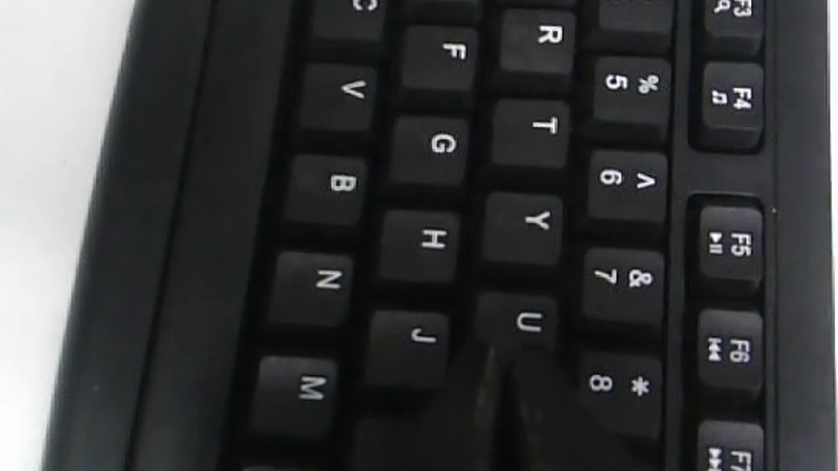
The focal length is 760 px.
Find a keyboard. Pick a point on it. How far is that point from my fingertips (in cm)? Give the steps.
Where the fingertips would meet: at (504, 440), depth ≈ 12.0 cm
Keyboard: at (451, 70), depth ≈ 15.0 cm
Ahead = object depth - fingertip depth = 15.0 - 12.0 = 3.0 cm
Right of the fingertips ≈ -1.0 cm
Down from the fingertips ≈ -6.4 cm
Total distance = √(ahead² + right² + down²) = √(3.0² + (-1.0)² + (-6.4)²) = 7.1 cm
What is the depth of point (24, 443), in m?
0.156
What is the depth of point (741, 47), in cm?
14.9
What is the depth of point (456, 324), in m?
0.139
